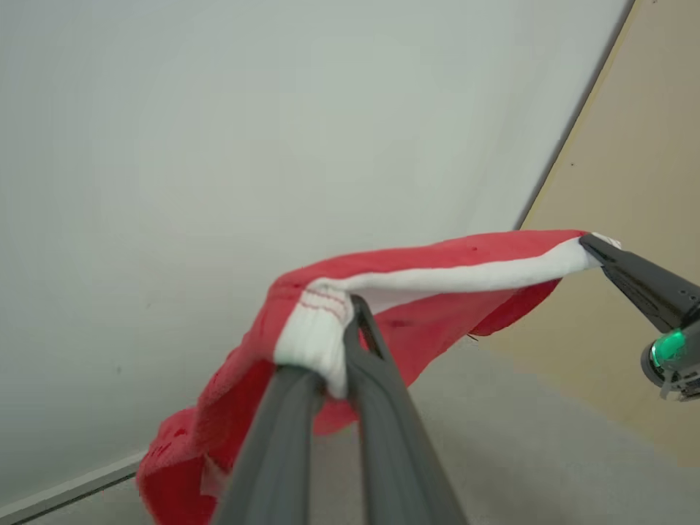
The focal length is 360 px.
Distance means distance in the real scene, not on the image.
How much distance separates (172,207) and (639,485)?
0.60 metres

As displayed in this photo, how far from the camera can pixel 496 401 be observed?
521mm

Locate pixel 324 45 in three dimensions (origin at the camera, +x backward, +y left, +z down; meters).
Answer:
(-0.364, 0.027, -0.226)

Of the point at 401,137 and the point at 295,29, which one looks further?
the point at 401,137

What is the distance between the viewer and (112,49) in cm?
24.3

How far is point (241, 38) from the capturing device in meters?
0.30

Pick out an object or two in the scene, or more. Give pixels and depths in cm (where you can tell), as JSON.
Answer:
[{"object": "plain pale wall", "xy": [150, 145], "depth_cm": 29.0}, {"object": "green light", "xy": [665, 349]}, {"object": "tan board", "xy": [699, 145]}]

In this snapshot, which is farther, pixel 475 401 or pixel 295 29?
pixel 475 401

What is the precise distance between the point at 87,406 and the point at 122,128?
0.29m

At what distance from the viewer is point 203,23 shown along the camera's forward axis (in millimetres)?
278

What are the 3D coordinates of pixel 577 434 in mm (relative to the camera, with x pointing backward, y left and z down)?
(-498, -303, 230)

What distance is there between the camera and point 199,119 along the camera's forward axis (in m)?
0.31

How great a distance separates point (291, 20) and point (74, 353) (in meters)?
0.38

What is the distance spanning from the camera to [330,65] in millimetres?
379

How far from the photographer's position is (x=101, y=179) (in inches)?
10.81

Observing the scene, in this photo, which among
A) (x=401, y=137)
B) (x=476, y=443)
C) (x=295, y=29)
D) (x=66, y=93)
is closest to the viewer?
(x=66, y=93)

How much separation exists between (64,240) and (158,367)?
185 millimetres

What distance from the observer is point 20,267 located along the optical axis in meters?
0.26
